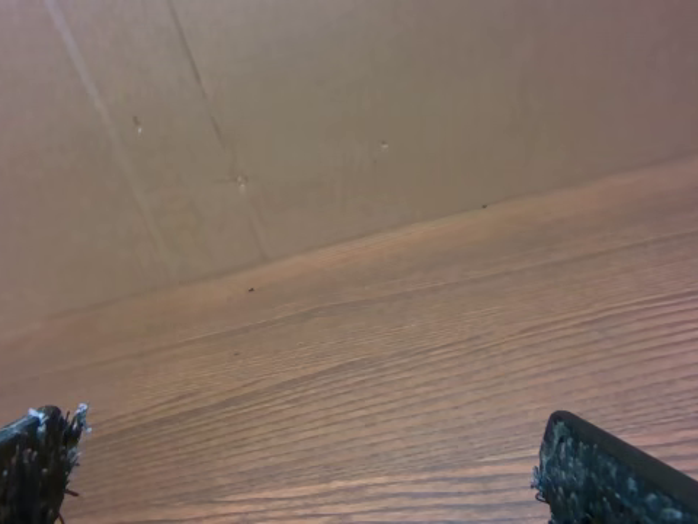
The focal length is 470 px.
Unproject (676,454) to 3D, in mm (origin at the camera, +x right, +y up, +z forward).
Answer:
(177, -105, 268)

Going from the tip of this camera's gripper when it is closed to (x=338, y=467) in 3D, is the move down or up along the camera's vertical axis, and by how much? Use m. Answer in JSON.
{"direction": "down", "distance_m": 0.104}

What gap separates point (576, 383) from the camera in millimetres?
329

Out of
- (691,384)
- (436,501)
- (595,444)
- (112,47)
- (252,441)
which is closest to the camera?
(595,444)

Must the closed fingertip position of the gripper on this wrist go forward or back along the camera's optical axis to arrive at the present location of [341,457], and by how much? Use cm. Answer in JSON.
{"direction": "forward", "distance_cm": 23.0}

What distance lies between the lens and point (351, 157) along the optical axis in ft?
1.962

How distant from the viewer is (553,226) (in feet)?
1.716

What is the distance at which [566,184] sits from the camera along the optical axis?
1.987ft

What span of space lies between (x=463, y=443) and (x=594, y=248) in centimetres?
25.7

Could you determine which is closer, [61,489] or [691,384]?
[61,489]

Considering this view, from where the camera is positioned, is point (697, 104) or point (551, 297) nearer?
point (551, 297)

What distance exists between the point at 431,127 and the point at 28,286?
2.087 feet

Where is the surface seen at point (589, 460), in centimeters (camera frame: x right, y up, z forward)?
(4.0, -3.3, 8.2)

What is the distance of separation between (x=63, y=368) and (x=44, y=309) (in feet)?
0.694

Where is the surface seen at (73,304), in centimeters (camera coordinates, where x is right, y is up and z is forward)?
(-42.9, -6.7, 70.2)

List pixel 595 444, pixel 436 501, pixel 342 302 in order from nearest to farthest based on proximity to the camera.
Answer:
pixel 595 444
pixel 436 501
pixel 342 302

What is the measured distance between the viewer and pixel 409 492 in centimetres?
28.9

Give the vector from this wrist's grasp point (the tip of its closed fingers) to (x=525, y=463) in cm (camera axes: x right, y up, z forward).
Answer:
(11.1, -8.5, 19.2)

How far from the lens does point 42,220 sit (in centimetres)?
64.3

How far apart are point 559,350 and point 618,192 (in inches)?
10.92

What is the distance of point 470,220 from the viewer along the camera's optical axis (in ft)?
1.955

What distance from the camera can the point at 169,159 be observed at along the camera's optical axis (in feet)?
1.978

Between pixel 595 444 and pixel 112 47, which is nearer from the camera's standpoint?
pixel 595 444

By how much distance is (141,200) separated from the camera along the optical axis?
627 mm

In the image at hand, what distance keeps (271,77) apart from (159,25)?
143mm

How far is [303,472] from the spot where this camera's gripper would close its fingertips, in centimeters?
25.3

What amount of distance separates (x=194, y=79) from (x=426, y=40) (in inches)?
10.96
